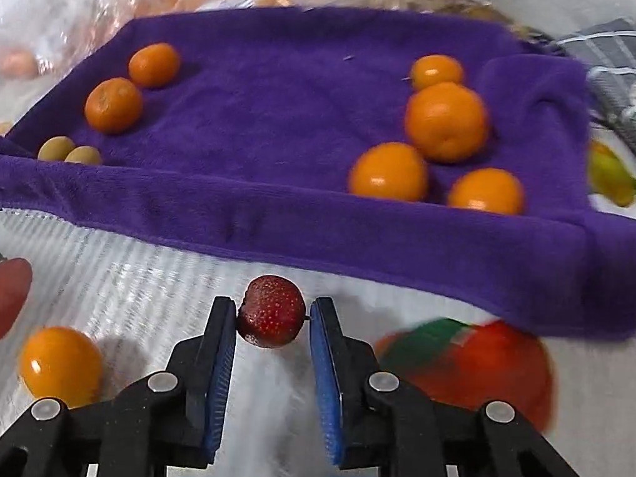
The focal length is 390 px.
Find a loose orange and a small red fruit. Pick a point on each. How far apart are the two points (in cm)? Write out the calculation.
Loose orange: pixel (60, 365), depth ≈ 11.8 cm
Small red fruit: pixel (270, 312), depth ≈ 11.6 cm
Gap in the image plane ≈ 8.2 cm
Depth gap = 11.8 - 11.6 = 0.2 cm
Distance = √(gap in the image plane² + depth gap²) = √(8.2² + 0.2²) = 8.2 cm
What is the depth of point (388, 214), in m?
0.134
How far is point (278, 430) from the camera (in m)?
0.120
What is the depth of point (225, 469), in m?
0.111
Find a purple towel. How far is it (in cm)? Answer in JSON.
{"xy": [316, 134], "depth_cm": 21.6}
